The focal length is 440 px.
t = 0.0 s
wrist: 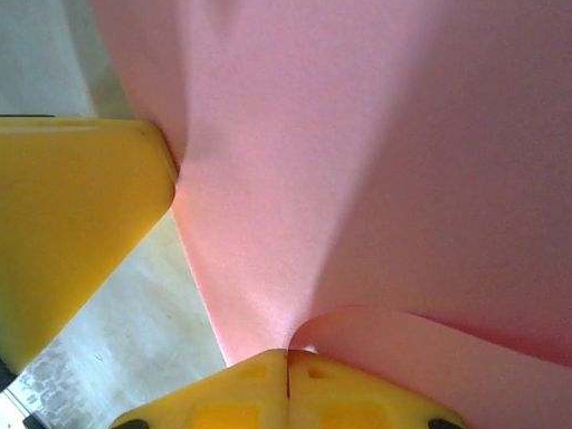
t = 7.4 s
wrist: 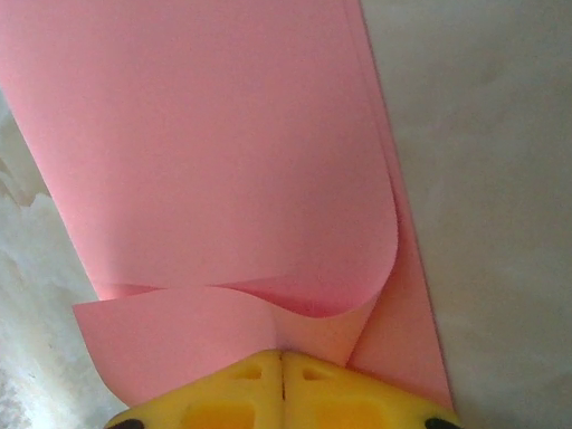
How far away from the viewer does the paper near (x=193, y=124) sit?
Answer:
Around 0.082 metres.
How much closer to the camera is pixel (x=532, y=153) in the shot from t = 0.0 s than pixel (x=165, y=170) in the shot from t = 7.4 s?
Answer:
0.042 metres.
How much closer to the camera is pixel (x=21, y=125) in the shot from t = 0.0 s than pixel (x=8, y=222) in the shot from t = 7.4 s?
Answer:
0.089 metres.
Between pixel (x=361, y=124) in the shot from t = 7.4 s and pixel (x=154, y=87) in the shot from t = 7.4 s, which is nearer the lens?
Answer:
Pixel (x=361, y=124) in the shot from t = 7.4 s.
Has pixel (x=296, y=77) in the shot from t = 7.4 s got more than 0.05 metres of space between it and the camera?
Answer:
Yes.
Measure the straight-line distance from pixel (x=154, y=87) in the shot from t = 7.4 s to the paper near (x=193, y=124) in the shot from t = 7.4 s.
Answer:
Around 0.012 metres.
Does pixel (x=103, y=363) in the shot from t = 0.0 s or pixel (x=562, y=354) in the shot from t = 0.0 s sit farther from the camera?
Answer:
Pixel (x=103, y=363) in the shot from t = 0.0 s.
